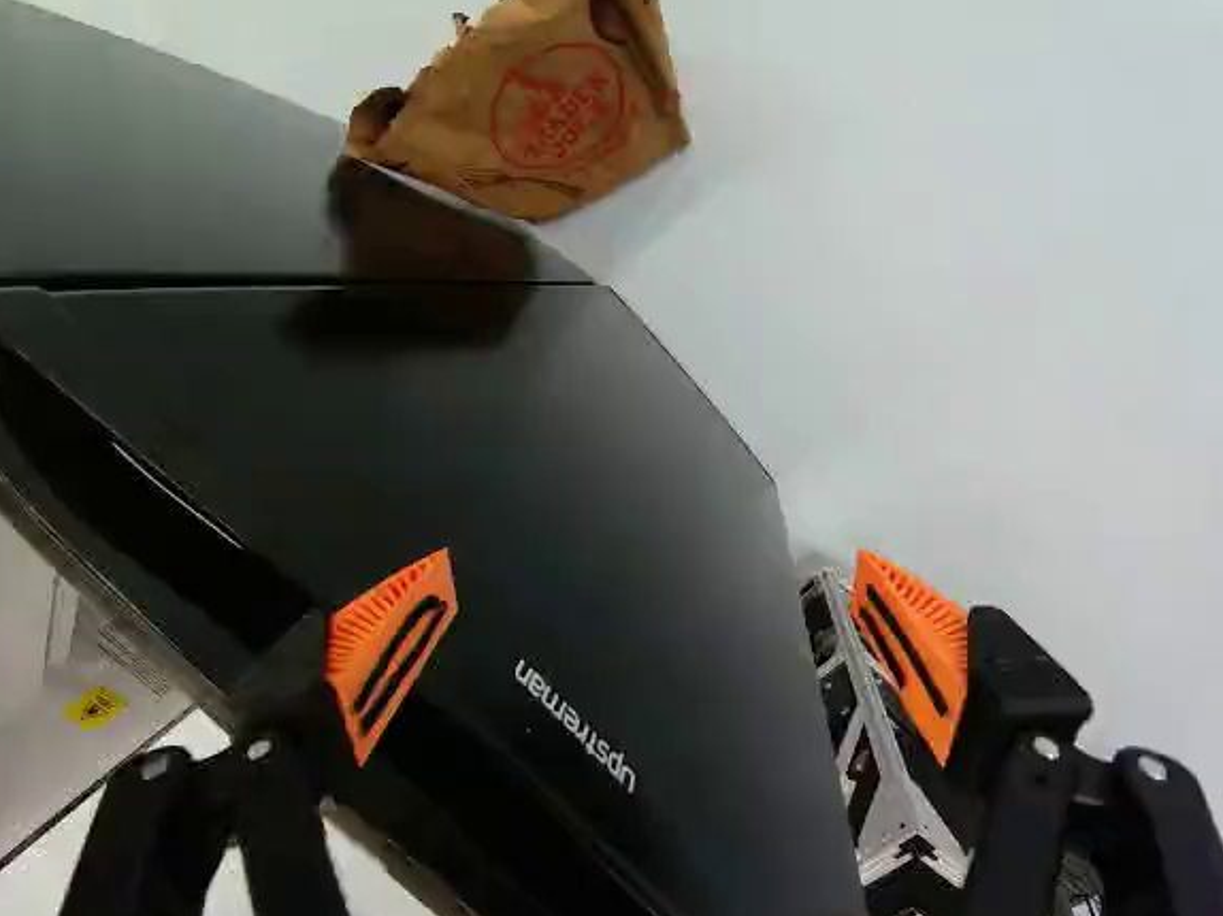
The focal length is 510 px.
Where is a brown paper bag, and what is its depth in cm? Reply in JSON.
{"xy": [548, 105], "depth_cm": 64.6}
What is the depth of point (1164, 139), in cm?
69.8
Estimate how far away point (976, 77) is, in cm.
71.5
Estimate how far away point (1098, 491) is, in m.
0.854
